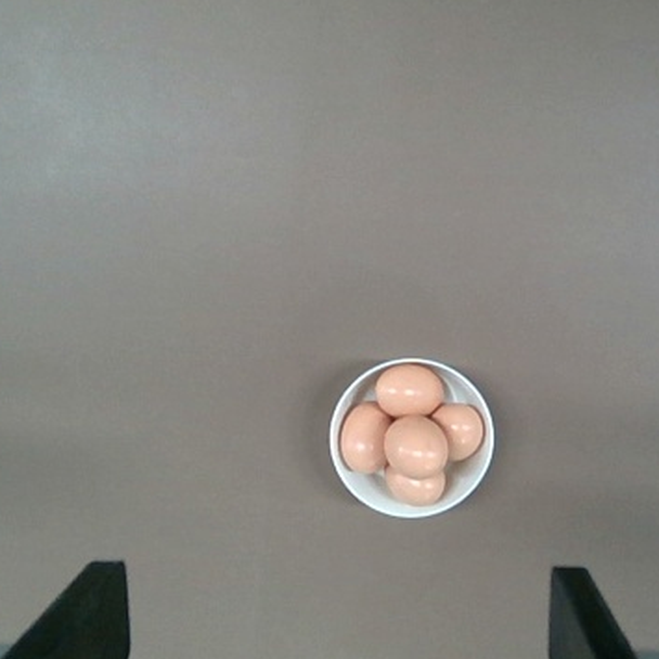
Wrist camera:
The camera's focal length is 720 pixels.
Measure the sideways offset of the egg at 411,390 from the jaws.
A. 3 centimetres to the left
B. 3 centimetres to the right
B
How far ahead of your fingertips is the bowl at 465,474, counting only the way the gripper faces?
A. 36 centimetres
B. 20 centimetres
A
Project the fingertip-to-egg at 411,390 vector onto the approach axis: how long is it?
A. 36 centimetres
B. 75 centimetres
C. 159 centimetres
A
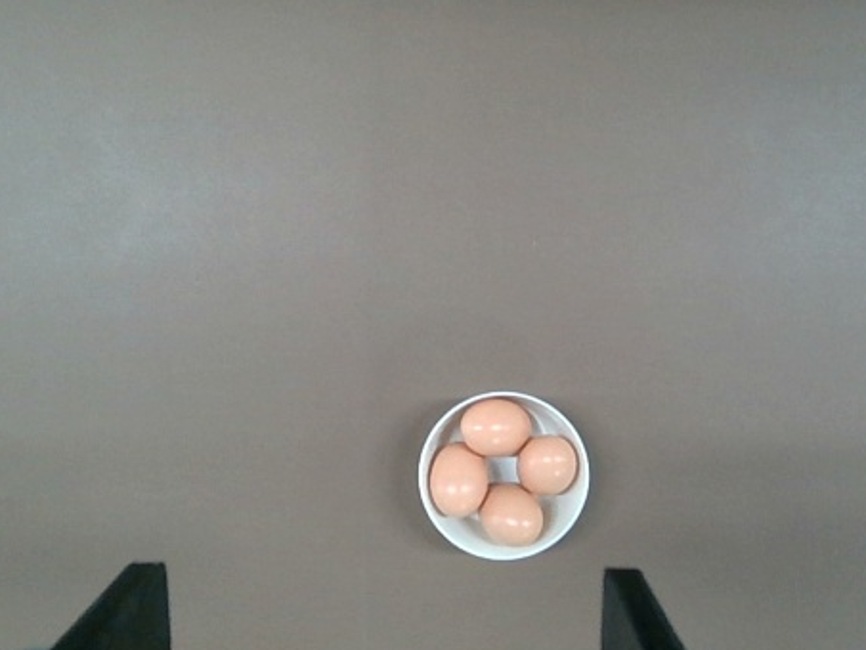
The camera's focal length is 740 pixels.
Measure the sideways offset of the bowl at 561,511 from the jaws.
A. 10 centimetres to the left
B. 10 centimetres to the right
B
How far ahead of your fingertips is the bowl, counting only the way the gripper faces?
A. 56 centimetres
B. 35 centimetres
B
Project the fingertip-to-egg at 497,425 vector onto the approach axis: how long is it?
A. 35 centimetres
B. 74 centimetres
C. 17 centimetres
A
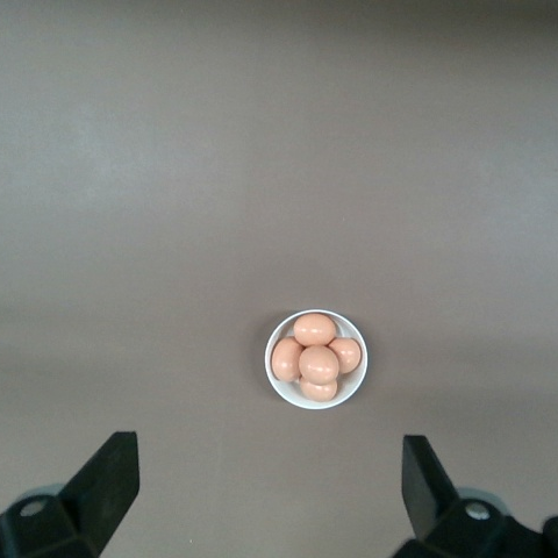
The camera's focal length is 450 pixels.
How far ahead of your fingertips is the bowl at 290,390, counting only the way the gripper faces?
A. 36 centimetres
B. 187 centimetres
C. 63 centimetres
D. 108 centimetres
A
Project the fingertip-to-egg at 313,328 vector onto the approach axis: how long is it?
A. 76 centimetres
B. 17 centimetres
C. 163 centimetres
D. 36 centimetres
D
